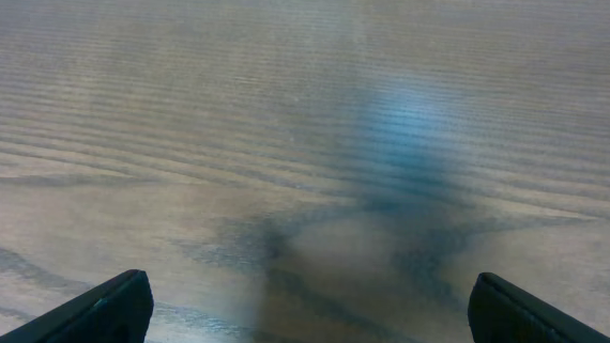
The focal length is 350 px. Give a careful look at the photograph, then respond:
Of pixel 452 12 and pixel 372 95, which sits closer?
pixel 372 95

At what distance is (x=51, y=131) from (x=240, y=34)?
14.5 cm

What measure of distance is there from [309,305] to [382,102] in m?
0.133

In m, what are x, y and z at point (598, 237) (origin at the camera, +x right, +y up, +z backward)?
(0.159, -0.036, -0.185)

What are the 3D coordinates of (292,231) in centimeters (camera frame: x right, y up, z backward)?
(-0.7, -3.3, -19.5)

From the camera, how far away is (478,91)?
0.227 metres

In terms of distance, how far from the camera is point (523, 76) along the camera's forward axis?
231 millimetres

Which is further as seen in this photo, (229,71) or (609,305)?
(229,71)

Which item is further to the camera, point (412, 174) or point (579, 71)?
point (579, 71)

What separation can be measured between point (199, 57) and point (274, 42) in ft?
0.182

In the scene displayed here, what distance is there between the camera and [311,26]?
25.9 cm

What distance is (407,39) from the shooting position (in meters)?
0.249

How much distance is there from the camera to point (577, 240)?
18.5 cm

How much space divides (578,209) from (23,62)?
0.384 m

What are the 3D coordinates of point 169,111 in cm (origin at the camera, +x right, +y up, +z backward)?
(-9.1, 4.0, -23.3)

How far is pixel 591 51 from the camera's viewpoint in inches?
9.33

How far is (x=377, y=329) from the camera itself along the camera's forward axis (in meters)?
0.173

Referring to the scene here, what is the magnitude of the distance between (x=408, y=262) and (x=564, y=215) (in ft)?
0.305

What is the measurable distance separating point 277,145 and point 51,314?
0.525ft

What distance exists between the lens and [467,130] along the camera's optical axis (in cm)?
21.6

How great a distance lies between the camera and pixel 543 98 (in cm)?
22.3

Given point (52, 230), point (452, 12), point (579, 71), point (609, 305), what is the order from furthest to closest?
point (452, 12)
point (579, 71)
point (52, 230)
point (609, 305)

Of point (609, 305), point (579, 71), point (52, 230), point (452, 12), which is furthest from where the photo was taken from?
point (452, 12)
